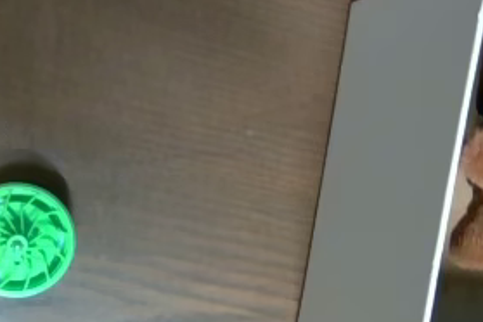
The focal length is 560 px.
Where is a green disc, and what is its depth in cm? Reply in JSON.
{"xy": [14, 239], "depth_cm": 24.9}
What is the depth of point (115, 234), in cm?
28.8
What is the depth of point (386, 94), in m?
0.268
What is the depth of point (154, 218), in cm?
29.3
